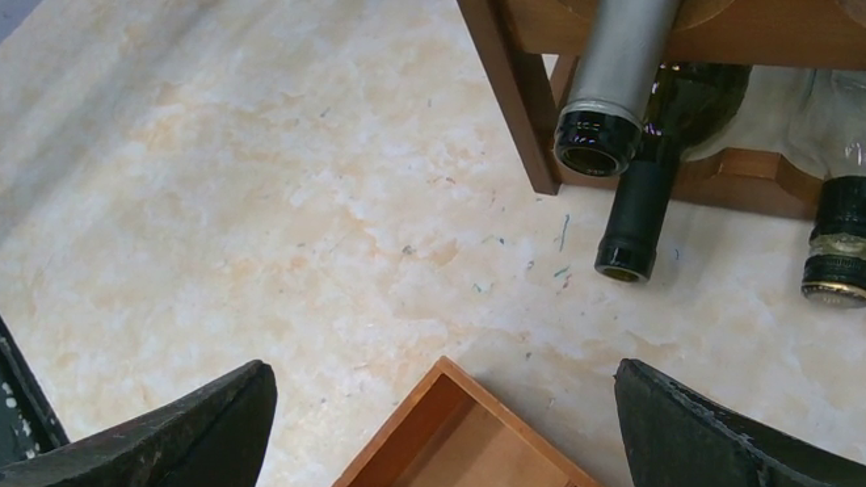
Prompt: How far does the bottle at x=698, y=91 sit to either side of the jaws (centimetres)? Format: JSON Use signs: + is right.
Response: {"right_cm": 12.6}

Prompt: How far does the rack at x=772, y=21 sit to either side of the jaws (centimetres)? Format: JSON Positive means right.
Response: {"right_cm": 11.2}

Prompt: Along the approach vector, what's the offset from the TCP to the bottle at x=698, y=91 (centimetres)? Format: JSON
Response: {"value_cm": 18.4}

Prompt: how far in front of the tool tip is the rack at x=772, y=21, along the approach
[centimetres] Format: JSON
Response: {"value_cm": 11.7}

